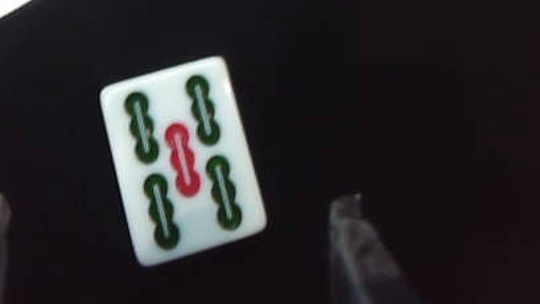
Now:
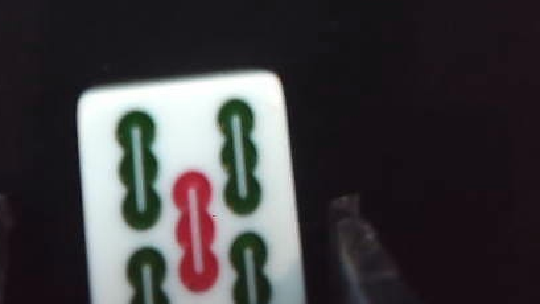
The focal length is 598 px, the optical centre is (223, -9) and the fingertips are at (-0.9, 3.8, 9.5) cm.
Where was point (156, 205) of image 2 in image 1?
[156, 146]
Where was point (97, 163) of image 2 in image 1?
[116, 127]
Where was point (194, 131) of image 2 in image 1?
[172, 99]
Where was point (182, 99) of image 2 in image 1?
[162, 81]
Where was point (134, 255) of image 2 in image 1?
[146, 179]
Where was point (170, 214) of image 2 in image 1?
[165, 151]
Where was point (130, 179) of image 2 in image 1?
[137, 133]
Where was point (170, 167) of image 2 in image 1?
[161, 122]
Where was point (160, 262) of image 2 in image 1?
[163, 181]
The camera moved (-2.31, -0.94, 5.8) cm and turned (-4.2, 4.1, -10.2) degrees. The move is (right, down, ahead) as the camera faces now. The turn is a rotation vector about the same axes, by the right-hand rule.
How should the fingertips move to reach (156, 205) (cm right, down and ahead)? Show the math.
Same point in image 1: (156, 146)
Lens distortion: small
With the camera's turn undone = (156, 146) rotated by (4.2, -4.1, 10.2) degrees = (91, 84)
Shift in y = 84 - 205 = -121 px
Pixels from centre = 84 - (-9) = 93 px
Depth = (focal length · move down - pixels from centre · move ahead) / shift = (598 · (-0.94) - 93 · 5.8) / (-121) = (-562.12 - 539.4) / (-121) = -1101.52 / (-121) = 9.1 cm
Right of the camera = (x - centre x) · depth / focal length = (156 - 223) · 9.1 / 598 = -1.0 cm
Down from the camera = (y - centre y) · depth / focal length = (205 - (-9)) · 9.1 / 598 = 3.3 cm
Offset = (right, down, depth) - fingertips = (-1.0, 3.3, 9.1) - (-0.9, 3.8, 9.5) = (-0.1, -0.5, -0.4) cm
Between the fingers? yes
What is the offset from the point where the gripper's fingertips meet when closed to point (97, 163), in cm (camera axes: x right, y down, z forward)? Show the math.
Same point in image 1: (116, 127)
Lens distortion: small
With the camera's turn undone = (116, 127) rotated by (4.2, -4.1, 10.2) degrees = (54, 59)
Shift in y = 59 - 163 = -104 px
Pixels from centre = 59 - (-9) = 68 px
Depth = (focal length · move down - pixels from centre · move ahead) / shift = (598 · (-0.94) - 68 · 5.8) / (-104) = (-562.12 - 394.4) / (-104) = -956.52 / (-104) = 9.2 cm
Right of the camera = (x - centre x) · depth / focal length = (97 - 223) · 9.2 / 598 = -1.9 cm
Down from the camera = (y - centre y) · depth / focal length = (163 - (-9)) · 9.2 / 598 = 2.6 cm
Offset = (right, down, depth) - fingertips = (-1.9, 2.6, 9.2) - (-0.9, 3.8, 9.5) = (-1.0, -1.2, -0.3) cm
Between the fingers? maybe
